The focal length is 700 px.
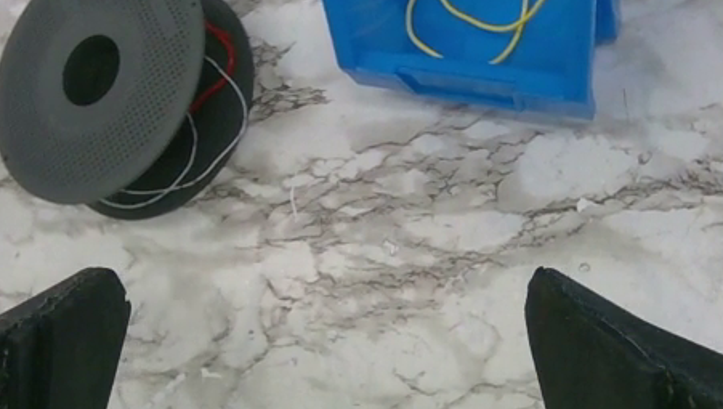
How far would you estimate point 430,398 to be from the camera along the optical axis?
425 mm

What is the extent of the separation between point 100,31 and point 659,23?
38.1 cm

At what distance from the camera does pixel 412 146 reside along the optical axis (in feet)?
1.518

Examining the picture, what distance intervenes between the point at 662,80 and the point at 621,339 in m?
0.352

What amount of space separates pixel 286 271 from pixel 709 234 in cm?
26.3

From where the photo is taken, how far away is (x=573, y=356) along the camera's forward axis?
0.120m

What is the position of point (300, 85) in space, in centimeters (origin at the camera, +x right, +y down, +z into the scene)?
(-4.5, -8.7, 50.6)

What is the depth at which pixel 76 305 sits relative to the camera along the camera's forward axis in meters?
0.123

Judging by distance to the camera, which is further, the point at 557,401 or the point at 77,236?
the point at 77,236

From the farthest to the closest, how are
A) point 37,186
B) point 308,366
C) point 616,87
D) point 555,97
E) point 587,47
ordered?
point 37,186 > point 308,366 > point 616,87 > point 555,97 > point 587,47

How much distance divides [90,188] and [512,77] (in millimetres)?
290

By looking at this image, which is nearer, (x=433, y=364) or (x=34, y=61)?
(x=433, y=364)

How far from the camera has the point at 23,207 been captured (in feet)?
1.934

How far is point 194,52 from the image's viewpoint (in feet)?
1.516

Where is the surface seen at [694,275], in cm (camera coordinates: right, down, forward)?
(18.2, 3.9, 38.3)

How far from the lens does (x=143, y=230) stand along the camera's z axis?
53.5 centimetres

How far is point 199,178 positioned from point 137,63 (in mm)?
94

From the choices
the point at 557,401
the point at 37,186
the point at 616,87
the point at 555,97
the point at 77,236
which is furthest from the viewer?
the point at 77,236

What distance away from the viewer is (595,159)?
416mm

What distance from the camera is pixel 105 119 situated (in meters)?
0.483

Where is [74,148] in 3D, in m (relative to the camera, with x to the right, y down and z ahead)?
(-0.204, -0.040, 0.488)

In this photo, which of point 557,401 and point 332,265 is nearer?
point 557,401

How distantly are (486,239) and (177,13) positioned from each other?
25.9cm
